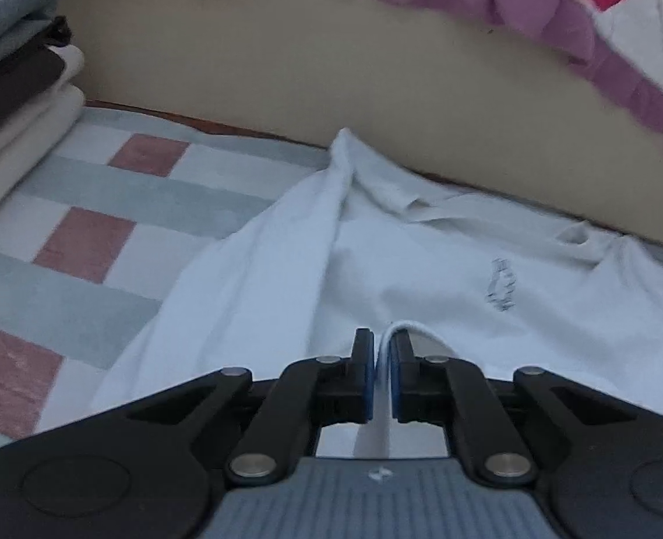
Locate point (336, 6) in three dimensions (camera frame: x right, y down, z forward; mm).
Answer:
(-1, -234, 342)

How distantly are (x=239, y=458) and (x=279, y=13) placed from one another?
1.286 feet

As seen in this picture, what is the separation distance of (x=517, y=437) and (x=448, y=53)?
37.9cm

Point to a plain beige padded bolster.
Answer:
[314,70]

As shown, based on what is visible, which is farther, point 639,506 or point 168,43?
point 168,43

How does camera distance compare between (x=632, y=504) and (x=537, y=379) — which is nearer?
(x=632, y=504)

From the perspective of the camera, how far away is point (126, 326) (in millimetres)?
321

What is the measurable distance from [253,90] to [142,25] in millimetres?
148

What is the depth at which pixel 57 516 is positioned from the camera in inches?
1.84

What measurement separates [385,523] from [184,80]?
46.3 cm

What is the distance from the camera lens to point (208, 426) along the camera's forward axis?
0.249ft

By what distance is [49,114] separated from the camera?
1.257 ft

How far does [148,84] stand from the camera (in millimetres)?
426

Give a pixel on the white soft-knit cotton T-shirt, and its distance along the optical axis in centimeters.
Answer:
[431, 274], 35.9 centimeters

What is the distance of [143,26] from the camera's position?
0.378 m

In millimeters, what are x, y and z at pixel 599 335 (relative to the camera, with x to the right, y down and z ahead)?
(243, 64, 344)

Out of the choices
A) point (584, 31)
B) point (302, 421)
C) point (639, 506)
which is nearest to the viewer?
point (639, 506)

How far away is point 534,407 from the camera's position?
0.260ft

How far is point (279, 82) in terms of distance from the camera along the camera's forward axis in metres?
0.405
